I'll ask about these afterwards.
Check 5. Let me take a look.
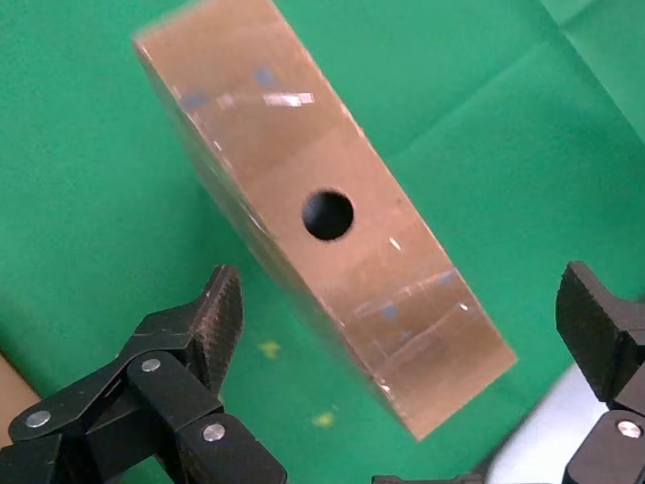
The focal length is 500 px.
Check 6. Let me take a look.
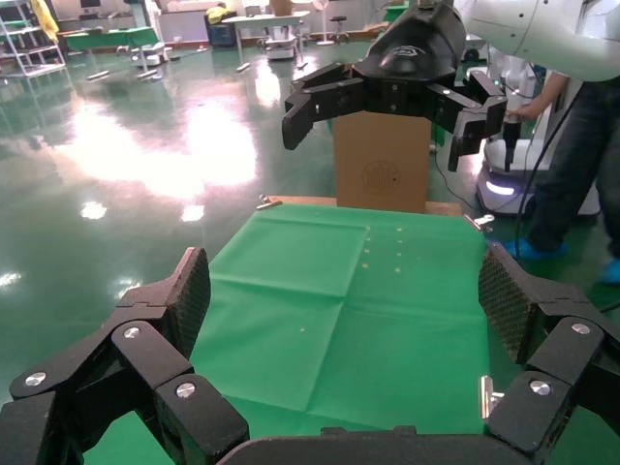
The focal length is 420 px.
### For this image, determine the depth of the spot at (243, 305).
83.2 cm

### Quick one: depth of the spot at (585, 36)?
50.1 cm

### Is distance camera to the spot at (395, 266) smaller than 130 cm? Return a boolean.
true

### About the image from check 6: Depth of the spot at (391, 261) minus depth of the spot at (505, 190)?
-128.2 cm

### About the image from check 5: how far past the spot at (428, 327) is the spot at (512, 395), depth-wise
27.5 cm

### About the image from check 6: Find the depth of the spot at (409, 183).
195.3 cm

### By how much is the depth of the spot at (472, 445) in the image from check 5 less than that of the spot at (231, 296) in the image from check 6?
40.0 cm

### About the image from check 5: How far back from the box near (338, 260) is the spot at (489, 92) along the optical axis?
27.4 cm

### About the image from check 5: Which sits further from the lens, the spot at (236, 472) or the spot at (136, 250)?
the spot at (136, 250)

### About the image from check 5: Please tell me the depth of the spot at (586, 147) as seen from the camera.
48.0 cm

